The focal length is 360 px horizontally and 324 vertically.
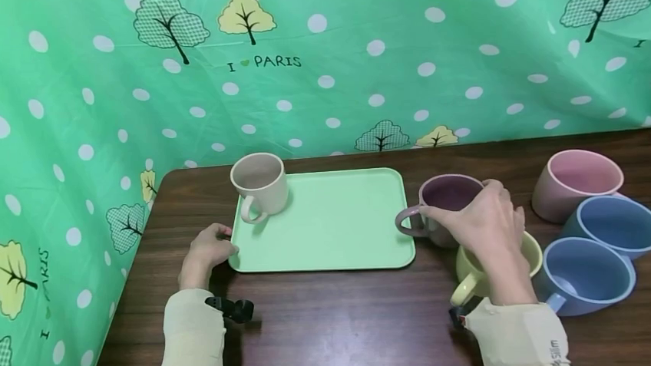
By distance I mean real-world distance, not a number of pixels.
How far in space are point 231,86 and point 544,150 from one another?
0.585m

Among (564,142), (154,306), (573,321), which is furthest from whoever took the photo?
(564,142)

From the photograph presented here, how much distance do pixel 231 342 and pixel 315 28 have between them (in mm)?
509

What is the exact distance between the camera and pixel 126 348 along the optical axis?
1.700 feet

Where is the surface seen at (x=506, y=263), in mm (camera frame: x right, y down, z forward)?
(189, 94, 383)

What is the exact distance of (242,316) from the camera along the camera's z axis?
46.6cm

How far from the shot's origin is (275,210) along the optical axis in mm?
640

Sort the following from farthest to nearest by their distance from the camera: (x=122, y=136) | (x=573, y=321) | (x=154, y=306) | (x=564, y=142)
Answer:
(x=564, y=142)
(x=122, y=136)
(x=154, y=306)
(x=573, y=321)

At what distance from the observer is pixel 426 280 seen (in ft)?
1.794

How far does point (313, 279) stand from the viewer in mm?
564

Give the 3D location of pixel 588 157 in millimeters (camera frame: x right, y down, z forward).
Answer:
(368, -40, 527)

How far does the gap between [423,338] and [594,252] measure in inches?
9.52

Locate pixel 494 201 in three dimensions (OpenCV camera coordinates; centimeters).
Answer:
(19.9, 2.5, 43.6)

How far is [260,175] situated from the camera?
1.917ft

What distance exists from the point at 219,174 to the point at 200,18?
0.346 meters

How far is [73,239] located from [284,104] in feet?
1.272

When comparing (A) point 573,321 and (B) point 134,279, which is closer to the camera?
(A) point 573,321

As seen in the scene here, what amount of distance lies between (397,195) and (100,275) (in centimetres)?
49.2

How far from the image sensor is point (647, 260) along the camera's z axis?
21.25 inches

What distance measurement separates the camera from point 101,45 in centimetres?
50.6

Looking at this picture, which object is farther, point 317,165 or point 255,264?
point 317,165

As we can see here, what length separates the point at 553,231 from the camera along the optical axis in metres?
0.584

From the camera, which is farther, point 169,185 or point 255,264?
point 169,185
